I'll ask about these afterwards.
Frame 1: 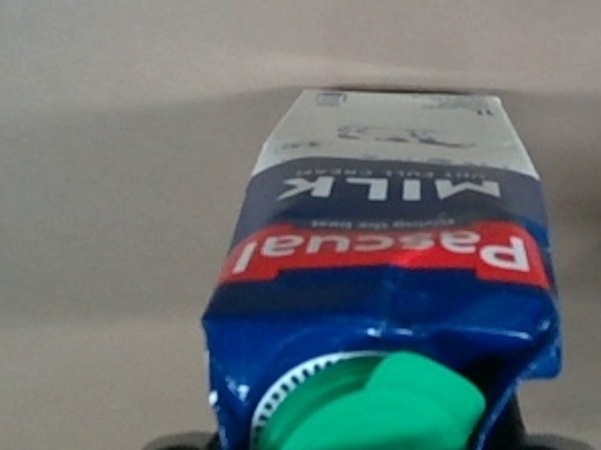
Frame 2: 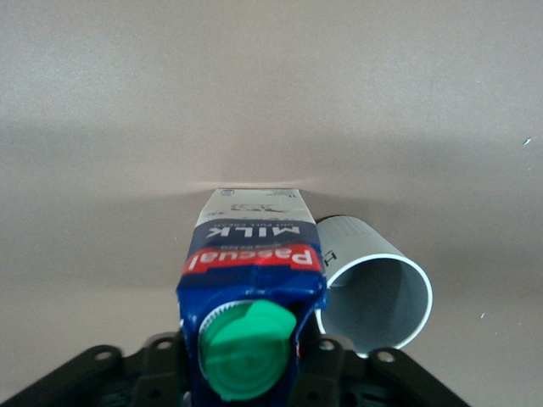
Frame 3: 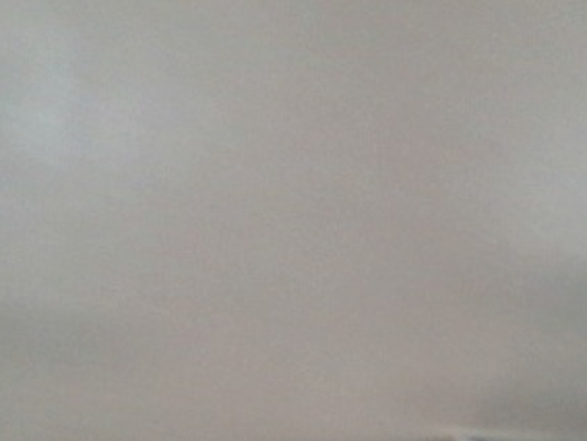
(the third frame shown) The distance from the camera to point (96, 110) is 46.9cm.
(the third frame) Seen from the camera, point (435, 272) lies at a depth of 46.2cm.
